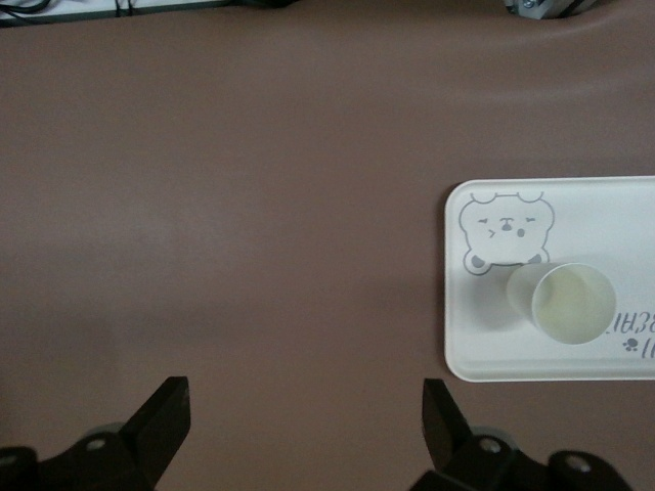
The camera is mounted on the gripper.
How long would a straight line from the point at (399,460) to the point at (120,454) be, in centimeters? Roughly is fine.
43 centimeters.
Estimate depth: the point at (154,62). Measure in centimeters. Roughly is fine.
44 centimeters.
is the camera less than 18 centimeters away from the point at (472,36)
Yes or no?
No.
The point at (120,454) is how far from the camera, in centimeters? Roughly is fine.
10 centimeters.
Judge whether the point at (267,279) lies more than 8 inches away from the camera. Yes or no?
Yes.
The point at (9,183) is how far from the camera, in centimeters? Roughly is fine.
45 centimeters.
